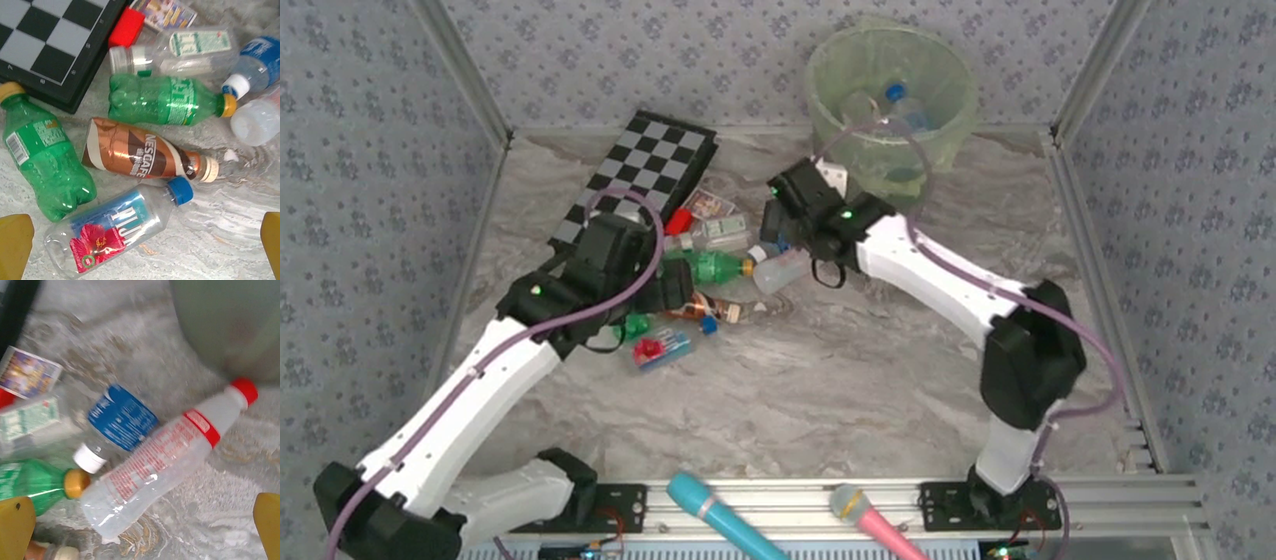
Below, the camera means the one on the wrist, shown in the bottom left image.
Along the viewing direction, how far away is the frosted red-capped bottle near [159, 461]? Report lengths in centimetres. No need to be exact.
20 cm

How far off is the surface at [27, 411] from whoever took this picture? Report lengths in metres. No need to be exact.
0.24 m

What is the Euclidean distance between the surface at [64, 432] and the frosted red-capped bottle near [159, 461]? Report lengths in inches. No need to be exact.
4 in

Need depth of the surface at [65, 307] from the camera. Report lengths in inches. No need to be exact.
13 in

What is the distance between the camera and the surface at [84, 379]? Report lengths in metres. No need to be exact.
0.30 m

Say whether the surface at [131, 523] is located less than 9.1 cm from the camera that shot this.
no

